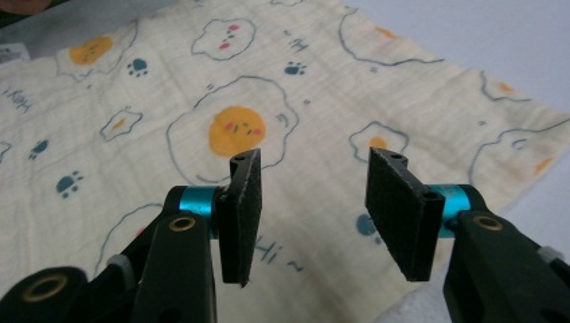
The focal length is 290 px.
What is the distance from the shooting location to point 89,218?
0.157 meters

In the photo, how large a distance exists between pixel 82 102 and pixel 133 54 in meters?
0.057

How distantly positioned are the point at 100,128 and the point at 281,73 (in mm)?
128

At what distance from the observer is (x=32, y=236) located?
0.511 feet

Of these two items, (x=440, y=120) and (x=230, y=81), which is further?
(x=230, y=81)

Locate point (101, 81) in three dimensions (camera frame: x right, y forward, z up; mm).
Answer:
(-142, 225, 62)

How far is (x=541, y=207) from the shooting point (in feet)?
0.418

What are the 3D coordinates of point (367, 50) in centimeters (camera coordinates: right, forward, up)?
(5.7, 20.1, 7.6)

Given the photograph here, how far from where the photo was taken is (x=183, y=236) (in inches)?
2.48

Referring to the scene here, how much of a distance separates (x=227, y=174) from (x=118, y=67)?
0.483 ft

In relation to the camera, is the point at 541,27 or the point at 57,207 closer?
the point at 57,207

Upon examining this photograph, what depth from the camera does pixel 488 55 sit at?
18.2 centimetres

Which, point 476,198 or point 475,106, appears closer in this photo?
point 476,198

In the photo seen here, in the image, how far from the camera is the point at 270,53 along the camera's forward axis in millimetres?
214

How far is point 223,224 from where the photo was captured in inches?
2.81

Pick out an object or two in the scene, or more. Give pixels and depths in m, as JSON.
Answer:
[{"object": "cloth", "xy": [269, 101], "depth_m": 0.187}]

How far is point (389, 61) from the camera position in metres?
0.192

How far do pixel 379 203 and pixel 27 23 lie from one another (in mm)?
390
